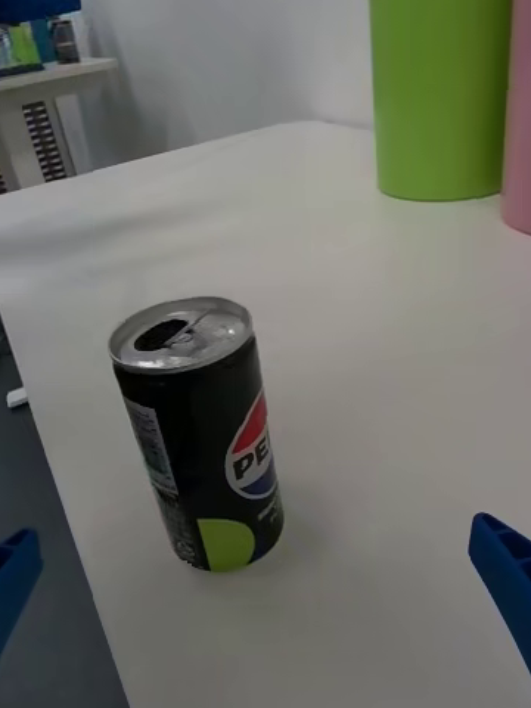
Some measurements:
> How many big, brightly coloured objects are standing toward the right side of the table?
There are two of them.
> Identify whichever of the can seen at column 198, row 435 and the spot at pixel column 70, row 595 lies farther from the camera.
The spot at pixel column 70, row 595 lies farther out.
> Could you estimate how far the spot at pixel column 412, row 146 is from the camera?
I'd estimate 0.586 metres.
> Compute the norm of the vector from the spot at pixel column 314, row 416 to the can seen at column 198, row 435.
About 0.130 metres apart.
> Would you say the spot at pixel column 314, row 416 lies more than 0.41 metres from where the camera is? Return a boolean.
false
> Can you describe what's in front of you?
I see a white table with a black Pepsi can on it. Farther back on the right are a tall lime green object and a pink one that's partly cut off. A shelf with some blurry items is in the background on the left, and blue parts of my gripper show at the edges.
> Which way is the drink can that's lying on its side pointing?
It's standing upright, not lying down.
